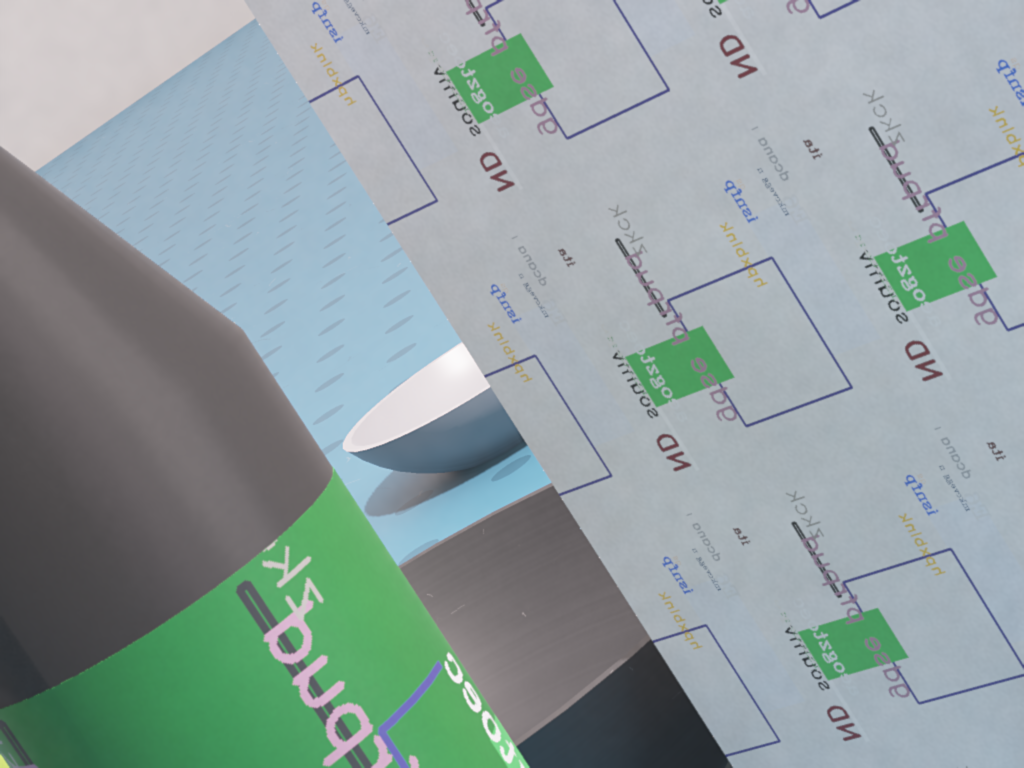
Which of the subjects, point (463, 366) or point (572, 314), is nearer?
point (572, 314)

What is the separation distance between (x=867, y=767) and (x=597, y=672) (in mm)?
155

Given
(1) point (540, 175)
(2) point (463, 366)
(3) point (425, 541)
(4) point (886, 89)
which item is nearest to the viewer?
(4) point (886, 89)

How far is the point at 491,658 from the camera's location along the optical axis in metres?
0.70

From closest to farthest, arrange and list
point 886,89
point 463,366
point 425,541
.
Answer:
point 886,89 < point 425,541 < point 463,366

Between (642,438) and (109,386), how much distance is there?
0.12 m

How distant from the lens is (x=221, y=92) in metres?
3.23

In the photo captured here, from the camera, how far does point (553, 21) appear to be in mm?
489

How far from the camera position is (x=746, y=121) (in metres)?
0.48

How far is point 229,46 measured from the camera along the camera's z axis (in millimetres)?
3898

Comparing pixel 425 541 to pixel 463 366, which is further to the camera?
pixel 463 366

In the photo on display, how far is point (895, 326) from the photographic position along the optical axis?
0.48 metres

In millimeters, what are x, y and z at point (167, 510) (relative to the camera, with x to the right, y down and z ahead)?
(-45, 16, 430)

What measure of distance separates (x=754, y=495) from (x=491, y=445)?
1.537 ft

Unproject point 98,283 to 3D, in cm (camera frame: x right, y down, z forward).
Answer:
(-5.5, -1.3, 43.7)

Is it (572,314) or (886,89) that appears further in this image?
(572,314)

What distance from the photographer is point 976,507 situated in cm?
49.2

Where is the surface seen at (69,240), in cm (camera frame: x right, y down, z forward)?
(-5.9, -1.9, 44.0)

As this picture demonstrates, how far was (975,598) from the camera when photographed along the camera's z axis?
1.642 ft

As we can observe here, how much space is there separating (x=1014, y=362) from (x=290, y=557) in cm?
11.1

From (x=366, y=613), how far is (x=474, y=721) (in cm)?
2.4

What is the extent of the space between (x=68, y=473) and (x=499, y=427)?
0.55 meters

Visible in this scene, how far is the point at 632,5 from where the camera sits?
480 millimetres
